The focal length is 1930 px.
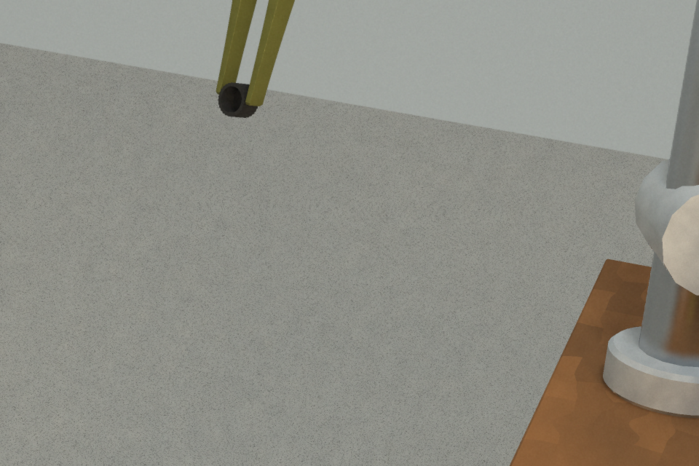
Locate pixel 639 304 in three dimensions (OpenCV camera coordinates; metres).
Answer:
(0.264, 0.065, 1.756)

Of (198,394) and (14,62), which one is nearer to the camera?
(198,394)

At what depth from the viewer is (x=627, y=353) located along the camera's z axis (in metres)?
1.534

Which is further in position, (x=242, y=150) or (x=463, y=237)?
(x=242, y=150)

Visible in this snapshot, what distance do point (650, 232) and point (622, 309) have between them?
237mm

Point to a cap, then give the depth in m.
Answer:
[235, 100], 1.467 m

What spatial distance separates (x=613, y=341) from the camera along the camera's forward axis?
155.6 cm

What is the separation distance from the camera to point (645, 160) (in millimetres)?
5535

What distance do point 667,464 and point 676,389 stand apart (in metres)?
0.096

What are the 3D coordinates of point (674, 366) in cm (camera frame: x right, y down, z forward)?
(25.6, 10.5, 151.8)

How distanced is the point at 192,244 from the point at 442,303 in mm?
605

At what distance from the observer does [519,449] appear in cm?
141.9

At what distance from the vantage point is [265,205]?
4729mm

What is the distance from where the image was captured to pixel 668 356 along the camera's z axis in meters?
1.523

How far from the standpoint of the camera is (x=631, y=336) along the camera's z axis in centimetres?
157.1

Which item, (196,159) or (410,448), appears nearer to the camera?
(410,448)

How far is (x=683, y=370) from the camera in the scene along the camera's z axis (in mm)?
1511

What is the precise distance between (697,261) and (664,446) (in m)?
0.144
